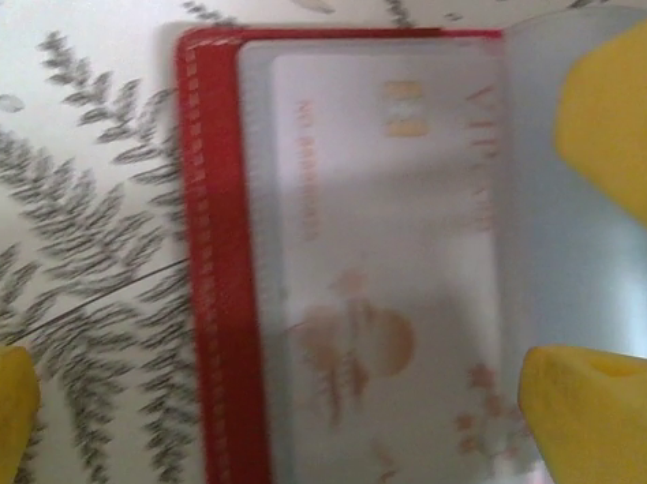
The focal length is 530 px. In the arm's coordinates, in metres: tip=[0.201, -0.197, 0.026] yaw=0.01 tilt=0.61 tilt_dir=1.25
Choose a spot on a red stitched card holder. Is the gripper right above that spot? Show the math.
Red stitched card holder: at (217, 254)
Where the gripper would land: (288, 358)
Offset right in the picture ≈ -0.014 m
Offset up in the picture ≈ 0.020 m
Picture right, in the arm's axes = (cos(yaw), sin(yaw)) = (cos(0.01), sin(0.01)) = (1.000, 0.010)
Picture up, in the arm's axes = (-sin(yaw), cos(yaw)) = (-0.010, 1.000)
Move = offset right * picture right + offset up * picture up = -0.014 * (1.000, 0.010) + 0.020 * (-0.010, 1.000) = (-0.014, 0.020) m
New position = tip + move = (0.201, -0.197) + (-0.014, 0.020) = (0.187, -0.177) m
Distance to move = sqrt((-0.014)^2 + 0.020^2) = 0.024 m
Lined up (within 0.02 m)? 0.024 >= 0.02, so no
